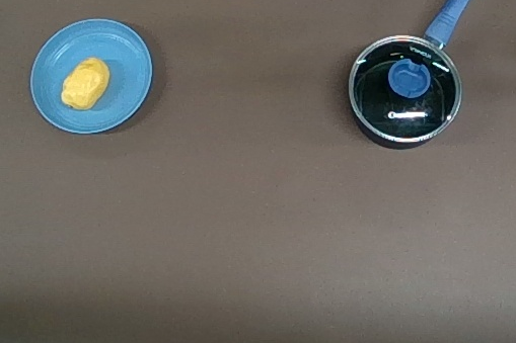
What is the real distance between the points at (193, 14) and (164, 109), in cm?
17.6
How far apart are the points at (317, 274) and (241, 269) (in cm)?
11.6
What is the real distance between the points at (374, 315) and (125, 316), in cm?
37.2
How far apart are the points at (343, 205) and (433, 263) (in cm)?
16.2
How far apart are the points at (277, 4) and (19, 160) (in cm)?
49.4
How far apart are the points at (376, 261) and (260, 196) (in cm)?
20.6
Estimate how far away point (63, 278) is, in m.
1.004
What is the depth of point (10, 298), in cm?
99.2
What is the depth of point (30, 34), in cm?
113.4
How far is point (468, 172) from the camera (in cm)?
105.6
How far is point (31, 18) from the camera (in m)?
1.143
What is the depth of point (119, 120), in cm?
107.6
